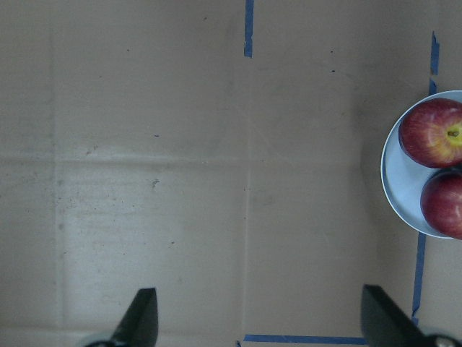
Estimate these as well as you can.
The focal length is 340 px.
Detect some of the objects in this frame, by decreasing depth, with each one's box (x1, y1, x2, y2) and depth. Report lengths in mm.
blue tape strip: [411, 233, 426, 325]; 439 mm
white bowl: [381, 90, 462, 239]; 425 mm
blue tape strip: [429, 78, 437, 95]; 422 mm
blue tape strip: [244, 0, 254, 58]; 419 mm
blue tape strip: [430, 32, 440, 75]; 418 mm
red apple: [420, 170, 462, 239]; 385 mm
red apple: [398, 98, 462, 168]; 358 mm

